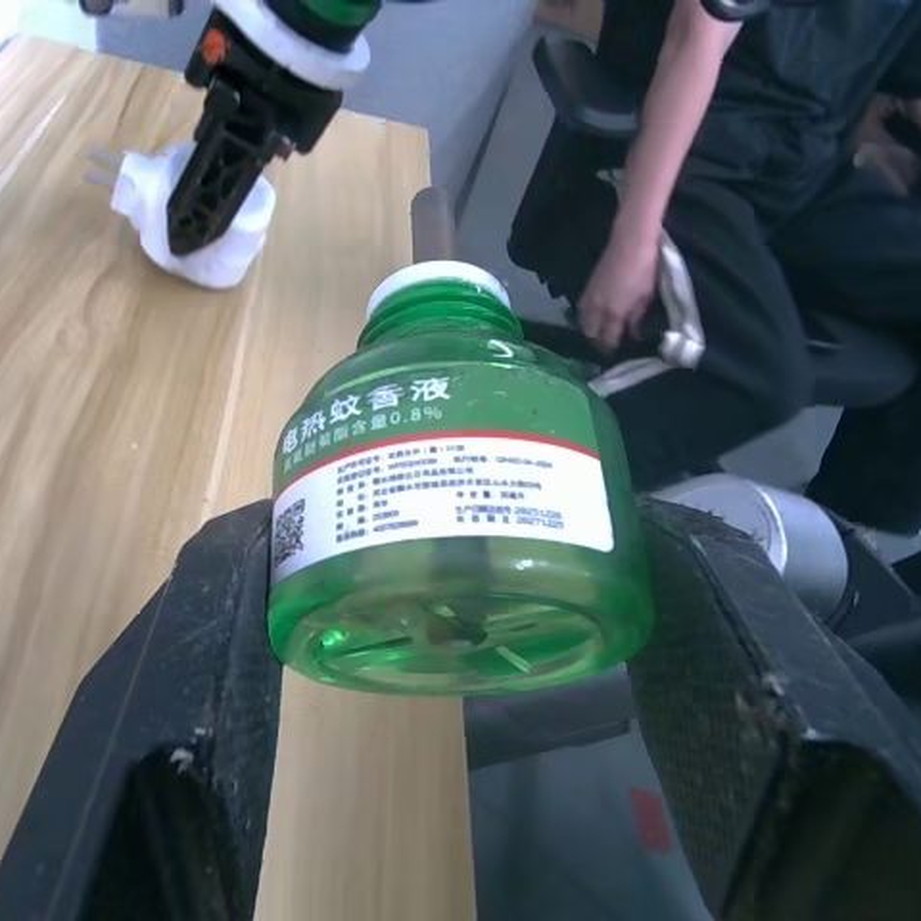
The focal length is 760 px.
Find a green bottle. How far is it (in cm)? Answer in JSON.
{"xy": [455, 547], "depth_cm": 6.9}
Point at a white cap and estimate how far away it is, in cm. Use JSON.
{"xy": [444, 269], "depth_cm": 10.5}
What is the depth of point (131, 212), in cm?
34.8
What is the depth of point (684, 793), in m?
0.07
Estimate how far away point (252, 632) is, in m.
0.07
